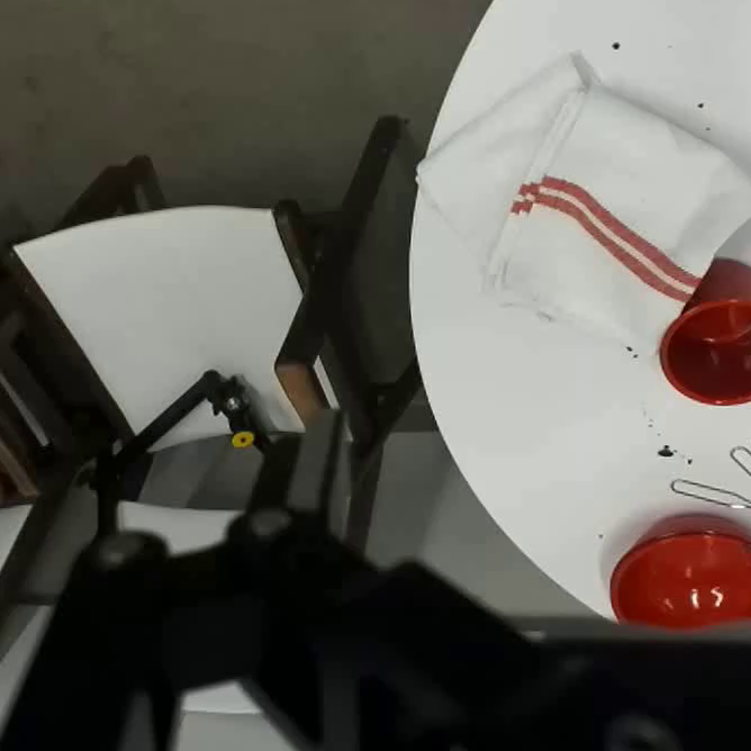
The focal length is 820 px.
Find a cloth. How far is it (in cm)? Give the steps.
Location: (606, 199)
Edges: (464, 123), (696, 287)
Span in the image = sqrt((696 - 464)^2 + (287 - 123)^2) = 284 px
Actual span ≈ 21.0 cm
Distance from the camera = focal length * actual span / span in the image = 820 * 21.0 / 284 = 60.6 cm
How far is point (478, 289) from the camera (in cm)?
71.3
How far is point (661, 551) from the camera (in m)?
0.802
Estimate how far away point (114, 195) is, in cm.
144.3
